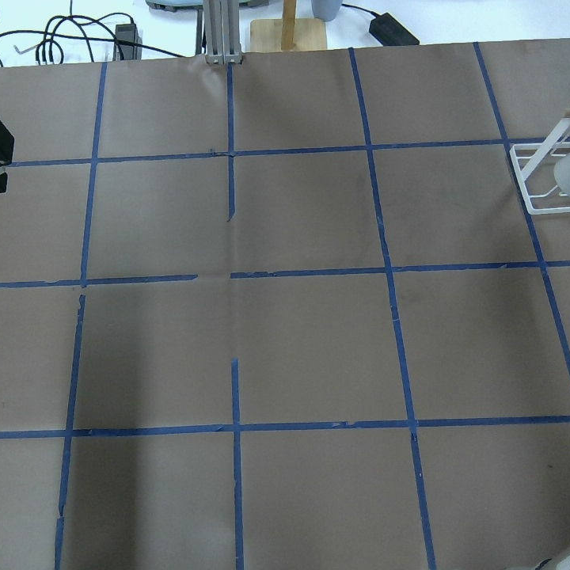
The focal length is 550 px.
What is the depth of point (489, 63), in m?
1.03
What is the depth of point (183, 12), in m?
1.23
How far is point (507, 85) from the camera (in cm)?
100.2
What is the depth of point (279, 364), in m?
0.82
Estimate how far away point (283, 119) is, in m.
1.00
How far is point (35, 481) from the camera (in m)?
0.77
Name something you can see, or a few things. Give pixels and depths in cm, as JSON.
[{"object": "aluminium frame post", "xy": [222, 17], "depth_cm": 97.2}, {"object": "black power adapter", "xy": [385, 28], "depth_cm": 116.4}, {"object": "wooden mug tree stand", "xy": [288, 32], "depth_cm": 114.2}]
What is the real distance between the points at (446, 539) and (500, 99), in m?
0.75
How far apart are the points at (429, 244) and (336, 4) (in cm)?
60.3
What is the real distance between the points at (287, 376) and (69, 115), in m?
0.63
